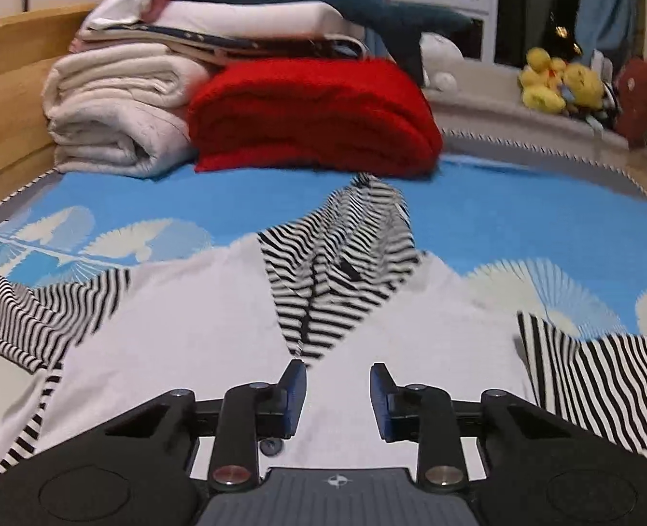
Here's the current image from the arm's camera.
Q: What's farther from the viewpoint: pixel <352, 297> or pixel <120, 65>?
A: Pixel <120, 65>
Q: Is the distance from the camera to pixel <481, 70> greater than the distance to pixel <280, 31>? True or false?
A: True
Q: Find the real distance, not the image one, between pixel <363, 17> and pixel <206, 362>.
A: Approximately 89.4cm
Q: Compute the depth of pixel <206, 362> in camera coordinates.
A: Approximately 35.7cm
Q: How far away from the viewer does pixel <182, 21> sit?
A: Approximately 77.7cm
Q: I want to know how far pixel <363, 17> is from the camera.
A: Approximately 78.6cm
